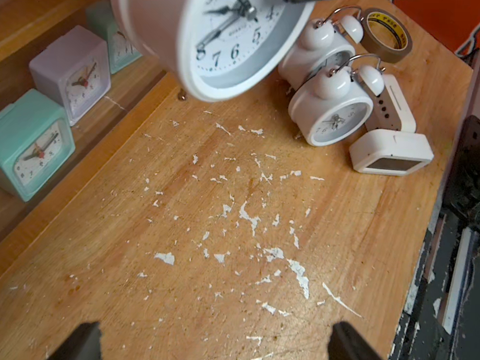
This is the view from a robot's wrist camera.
The gripper should point straight at the white clock at (222,40). How far must it move in each in-plane direction? Tell me briefly.
It needs 0.006 meters right and 0.063 meters up.
Tell me whether the jaws would still fall short of the teal clock at (25,145) once pushed 0.084 meters along their axis.
yes
What's the horizontal offset of the teal clock at (25,145) from the tool tip in this view? Tell me briefly.
Roughly 0.129 meters left.
Determine the axial distance between the fingertips and the white clock at (222,40). Tell me briefly.
About 0.093 meters along the axis.
